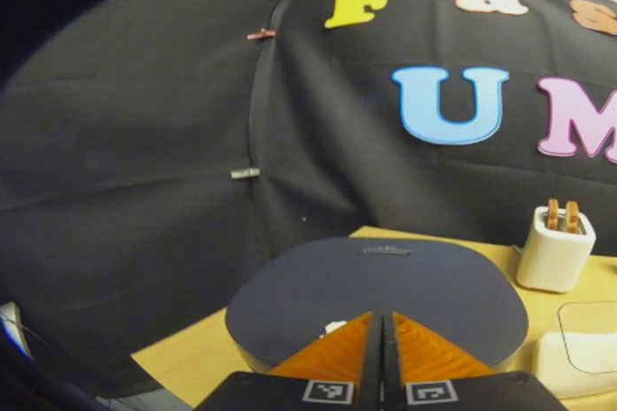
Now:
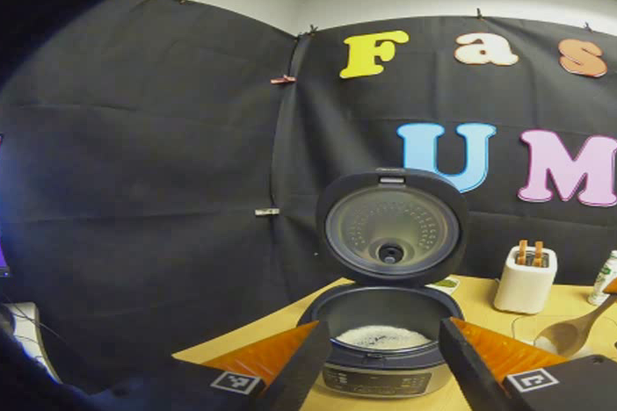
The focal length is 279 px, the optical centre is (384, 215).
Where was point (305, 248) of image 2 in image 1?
[291, 212]
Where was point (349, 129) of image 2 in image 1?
[336, 75]
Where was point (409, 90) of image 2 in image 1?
[405, 35]
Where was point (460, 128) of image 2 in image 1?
[467, 72]
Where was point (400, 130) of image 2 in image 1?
[396, 74]
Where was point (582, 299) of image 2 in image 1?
[613, 273]
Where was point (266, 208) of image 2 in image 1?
[244, 169]
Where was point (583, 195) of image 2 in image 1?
[610, 152]
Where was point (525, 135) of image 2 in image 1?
[543, 82]
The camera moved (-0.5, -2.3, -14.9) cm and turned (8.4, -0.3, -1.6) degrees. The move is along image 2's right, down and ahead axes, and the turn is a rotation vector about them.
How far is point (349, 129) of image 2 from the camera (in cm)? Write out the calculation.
Same point in image 1: (336, 75)
Lens distortion: too large to triangulate
Estimated depth ≈ 98.0 cm
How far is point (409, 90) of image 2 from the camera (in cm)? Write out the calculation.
Same point in image 1: (405, 35)
Lens distortion: too large to triangulate
Estimated depth ≈ 88.7 cm
